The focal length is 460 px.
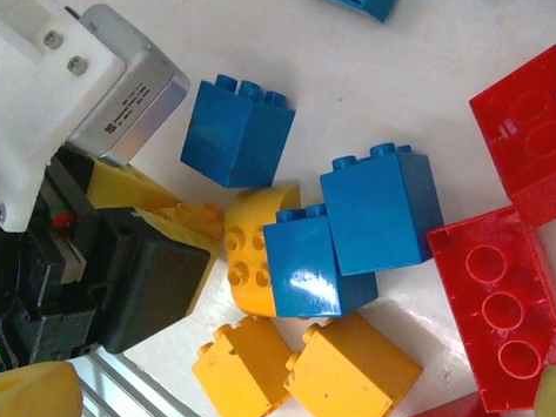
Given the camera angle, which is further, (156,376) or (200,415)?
(156,376)

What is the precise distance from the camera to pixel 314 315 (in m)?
0.176

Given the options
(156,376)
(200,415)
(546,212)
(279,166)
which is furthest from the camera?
(156,376)

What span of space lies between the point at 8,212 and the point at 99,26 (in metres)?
0.067

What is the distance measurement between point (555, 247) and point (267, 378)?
0.418 ft

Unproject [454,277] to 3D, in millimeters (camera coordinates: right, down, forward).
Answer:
(60, 24, 154)

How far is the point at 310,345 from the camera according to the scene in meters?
0.179

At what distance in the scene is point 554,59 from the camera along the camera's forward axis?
5.63 inches

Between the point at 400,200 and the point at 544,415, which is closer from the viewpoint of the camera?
the point at 544,415

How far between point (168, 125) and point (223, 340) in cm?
12.7

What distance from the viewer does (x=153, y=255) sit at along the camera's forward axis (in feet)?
0.575

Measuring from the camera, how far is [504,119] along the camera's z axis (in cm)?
14.7

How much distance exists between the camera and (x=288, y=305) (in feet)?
0.602

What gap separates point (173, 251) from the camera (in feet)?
0.598

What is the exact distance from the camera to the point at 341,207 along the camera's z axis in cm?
16.6

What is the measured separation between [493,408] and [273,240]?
0.098 m

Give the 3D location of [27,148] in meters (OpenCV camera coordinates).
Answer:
(-0.079, -0.019, 0.150)

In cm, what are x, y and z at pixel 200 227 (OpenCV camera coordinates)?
(-3.7, 0.9, 22.6)

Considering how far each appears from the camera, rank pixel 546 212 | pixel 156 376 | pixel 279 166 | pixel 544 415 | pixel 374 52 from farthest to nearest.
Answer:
1. pixel 156 376
2. pixel 279 166
3. pixel 374 52
4. pixel 546 212
5. pixel 544 415

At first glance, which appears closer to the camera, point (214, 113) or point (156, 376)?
point (214, 113)

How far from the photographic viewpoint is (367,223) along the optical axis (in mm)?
160

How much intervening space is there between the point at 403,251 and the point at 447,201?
35 millimetres

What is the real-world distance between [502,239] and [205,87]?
134 millimetres
